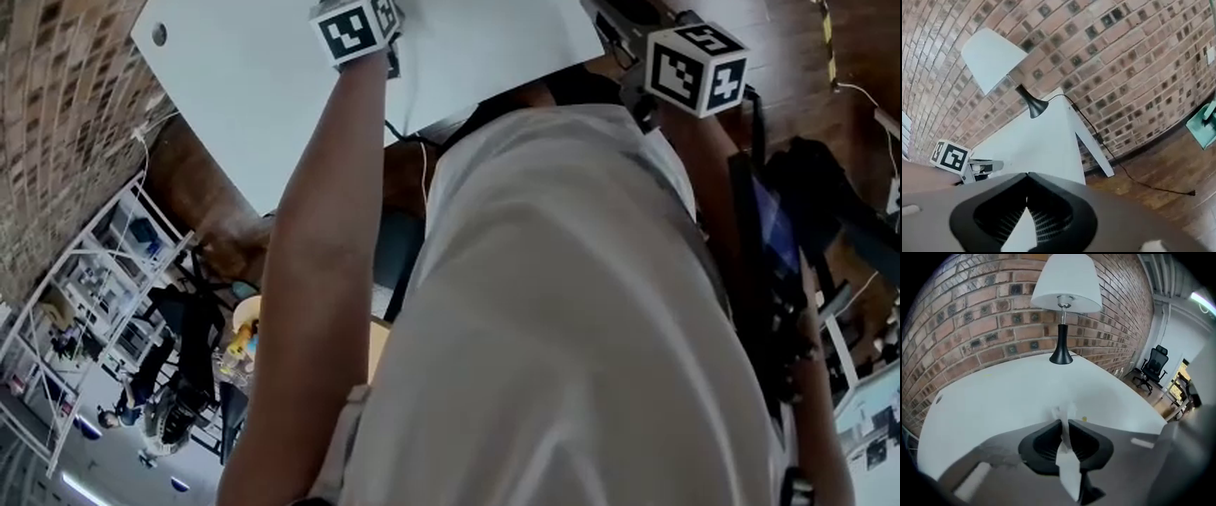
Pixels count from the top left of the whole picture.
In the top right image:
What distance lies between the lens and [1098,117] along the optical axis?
661mm

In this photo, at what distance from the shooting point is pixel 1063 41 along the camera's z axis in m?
0.427

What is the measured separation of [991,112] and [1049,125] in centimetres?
43.3

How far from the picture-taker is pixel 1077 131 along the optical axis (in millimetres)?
598

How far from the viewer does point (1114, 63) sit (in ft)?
1.616

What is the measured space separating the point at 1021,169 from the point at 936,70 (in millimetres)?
723

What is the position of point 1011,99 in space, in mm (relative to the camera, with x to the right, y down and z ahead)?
(-236, -133, 570)

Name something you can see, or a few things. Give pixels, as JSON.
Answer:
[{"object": "wooden floor", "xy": [1185, 174]}]

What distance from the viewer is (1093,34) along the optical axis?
41.6cm

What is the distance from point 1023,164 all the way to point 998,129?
0.476m

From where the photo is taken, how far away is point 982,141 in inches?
29.35

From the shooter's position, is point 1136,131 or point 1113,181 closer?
point 1136,131

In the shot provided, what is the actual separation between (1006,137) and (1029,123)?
0.492 ft

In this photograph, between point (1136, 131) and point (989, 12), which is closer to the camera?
point (989, 12)

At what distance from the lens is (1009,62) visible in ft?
0.969

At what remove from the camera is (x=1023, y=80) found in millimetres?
514

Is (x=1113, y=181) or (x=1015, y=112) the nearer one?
(x=1015, y=112)

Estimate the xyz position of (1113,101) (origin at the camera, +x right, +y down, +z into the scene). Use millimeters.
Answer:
(276, -118, 605)
